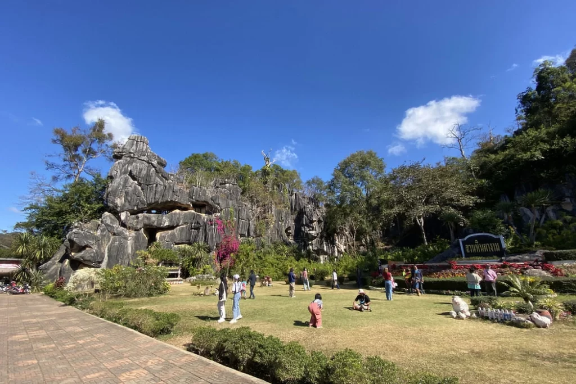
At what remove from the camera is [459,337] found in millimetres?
6793

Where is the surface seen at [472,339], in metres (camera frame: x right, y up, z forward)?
(4.09, -3.29, 6.59)

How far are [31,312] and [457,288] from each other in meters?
20.0

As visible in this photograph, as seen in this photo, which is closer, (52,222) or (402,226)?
(52,222)

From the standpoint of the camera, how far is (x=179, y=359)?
5758 mm

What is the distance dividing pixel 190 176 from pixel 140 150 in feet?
20.3

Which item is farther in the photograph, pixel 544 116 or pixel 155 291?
pixel 544 116

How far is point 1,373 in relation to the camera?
18.0 feet

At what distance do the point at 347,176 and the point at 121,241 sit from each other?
2491 cm

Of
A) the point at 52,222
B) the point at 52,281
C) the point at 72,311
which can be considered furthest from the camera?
the point at 52,222

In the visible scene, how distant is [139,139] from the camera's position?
3334cm

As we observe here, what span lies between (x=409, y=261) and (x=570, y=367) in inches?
828

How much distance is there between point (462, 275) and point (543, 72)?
102ft

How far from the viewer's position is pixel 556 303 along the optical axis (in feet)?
26.7

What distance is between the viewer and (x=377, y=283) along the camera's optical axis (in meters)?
18.6

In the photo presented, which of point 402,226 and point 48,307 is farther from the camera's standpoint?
point 402,226

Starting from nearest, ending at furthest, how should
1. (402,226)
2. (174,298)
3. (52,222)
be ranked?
(174,298) < (52,222) < (402,226)

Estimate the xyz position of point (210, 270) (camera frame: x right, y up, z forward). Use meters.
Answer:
(-7.41, -7.49, 28.22)

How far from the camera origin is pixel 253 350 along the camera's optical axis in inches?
203

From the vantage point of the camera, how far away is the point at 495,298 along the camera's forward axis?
9.98 meters

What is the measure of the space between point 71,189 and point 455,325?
121ft

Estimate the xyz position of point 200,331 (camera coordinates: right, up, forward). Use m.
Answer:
(-1.91, -3.05, 6.48)

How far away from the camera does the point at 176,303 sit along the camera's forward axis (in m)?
14.1
